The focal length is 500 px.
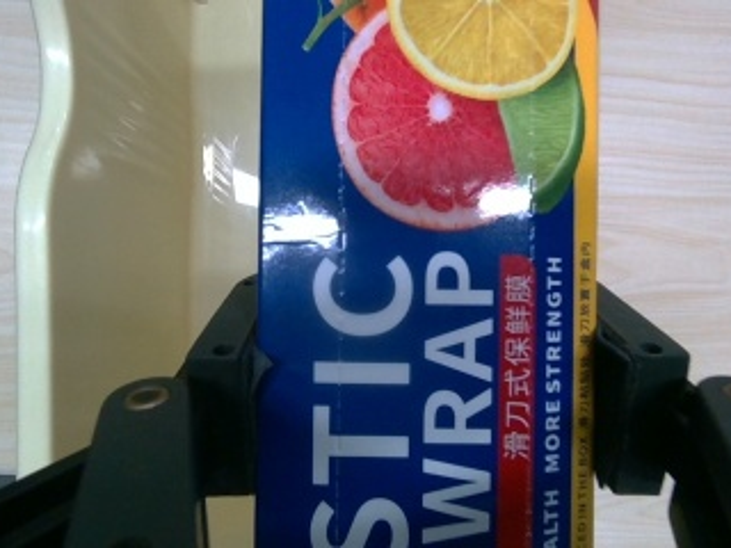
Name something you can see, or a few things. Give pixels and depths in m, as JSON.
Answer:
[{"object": "plastic wrap box", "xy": [416, 343], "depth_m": 0.078}]

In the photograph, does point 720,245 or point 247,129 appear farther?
point 720,245

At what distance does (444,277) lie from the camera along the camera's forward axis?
0.258 feet

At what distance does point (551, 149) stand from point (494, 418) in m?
0.044

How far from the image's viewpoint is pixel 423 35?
79 mm

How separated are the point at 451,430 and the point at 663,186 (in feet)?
1.092

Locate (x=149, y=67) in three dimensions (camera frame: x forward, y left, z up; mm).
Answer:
(230, 101, 97)

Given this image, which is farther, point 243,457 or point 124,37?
point 124,37

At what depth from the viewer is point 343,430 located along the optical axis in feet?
0.255

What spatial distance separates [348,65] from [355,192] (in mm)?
21

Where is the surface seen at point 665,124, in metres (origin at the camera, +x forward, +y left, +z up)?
(0.335, -0.204, 0.102)

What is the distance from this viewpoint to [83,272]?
0.168 m

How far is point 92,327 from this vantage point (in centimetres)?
17.4

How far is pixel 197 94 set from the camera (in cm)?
29.1

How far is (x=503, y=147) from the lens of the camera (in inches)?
3.13

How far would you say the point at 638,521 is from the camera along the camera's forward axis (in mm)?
349

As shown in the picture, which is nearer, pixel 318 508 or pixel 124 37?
pixel 318 508

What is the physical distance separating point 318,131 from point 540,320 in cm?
4.6
